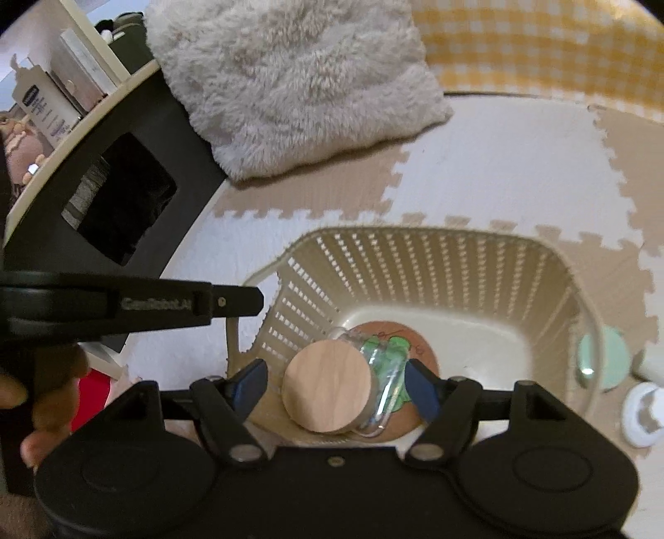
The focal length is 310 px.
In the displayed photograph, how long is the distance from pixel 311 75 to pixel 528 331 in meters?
0.349

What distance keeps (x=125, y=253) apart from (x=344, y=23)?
1.428 feet

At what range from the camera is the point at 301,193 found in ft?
1.324

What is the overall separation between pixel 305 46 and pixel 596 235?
14.93 inches

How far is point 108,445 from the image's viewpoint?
4.7cm

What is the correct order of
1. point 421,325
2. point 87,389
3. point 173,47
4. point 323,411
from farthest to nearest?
1. point 87,389
2. point 173,47
3. point 421,325
4. point 323,411

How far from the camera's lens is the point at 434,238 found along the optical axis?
7.15 inches

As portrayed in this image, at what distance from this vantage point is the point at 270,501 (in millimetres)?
43

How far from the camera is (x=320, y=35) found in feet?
0.893

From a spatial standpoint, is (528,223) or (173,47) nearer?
(528,223)

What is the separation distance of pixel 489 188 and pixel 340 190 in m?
0.182

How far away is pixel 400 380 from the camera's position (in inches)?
8.46

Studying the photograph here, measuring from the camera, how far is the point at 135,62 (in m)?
0.293

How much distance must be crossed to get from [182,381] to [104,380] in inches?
7.18

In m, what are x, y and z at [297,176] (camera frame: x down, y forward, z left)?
(-0.162, 0.430, 0.060)

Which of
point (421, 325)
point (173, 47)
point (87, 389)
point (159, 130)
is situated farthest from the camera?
point (159, 130)

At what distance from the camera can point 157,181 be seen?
406mm

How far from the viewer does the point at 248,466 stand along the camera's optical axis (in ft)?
0.167

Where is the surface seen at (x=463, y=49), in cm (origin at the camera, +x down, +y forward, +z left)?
(-35.5, 32.9, -18.6)

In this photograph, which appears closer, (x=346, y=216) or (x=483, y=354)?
(x=483, y=354)

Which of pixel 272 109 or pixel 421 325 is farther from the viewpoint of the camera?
pixel 272 109

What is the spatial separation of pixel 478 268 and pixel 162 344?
0.377 m

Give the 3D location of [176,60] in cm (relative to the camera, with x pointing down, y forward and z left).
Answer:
(-31.4, 29.5, 22.3)
